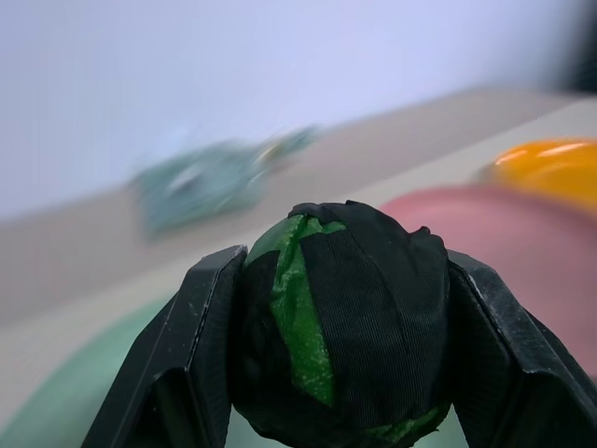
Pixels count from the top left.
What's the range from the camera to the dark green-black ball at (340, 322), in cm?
6.3

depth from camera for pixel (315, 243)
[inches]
3.0

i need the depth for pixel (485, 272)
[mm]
75

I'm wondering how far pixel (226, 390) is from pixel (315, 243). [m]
0.034

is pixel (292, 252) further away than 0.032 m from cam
Yes

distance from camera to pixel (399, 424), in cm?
6.5

